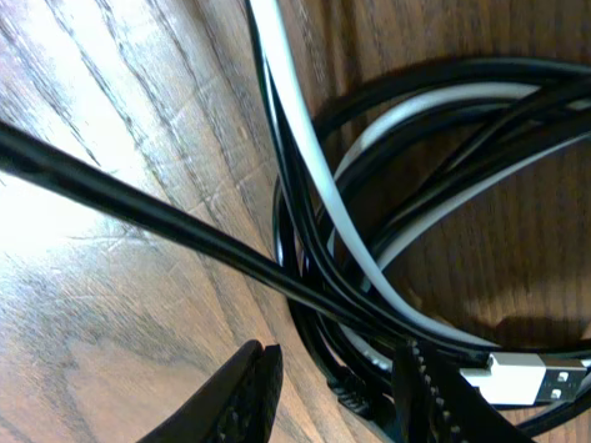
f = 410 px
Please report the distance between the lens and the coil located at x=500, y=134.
Roughly 7.4cm from the viewpoint.
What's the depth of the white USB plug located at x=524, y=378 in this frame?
10.3cm or so.
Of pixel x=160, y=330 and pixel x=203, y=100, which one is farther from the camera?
Pixel x=160, y=330 lies farther out.
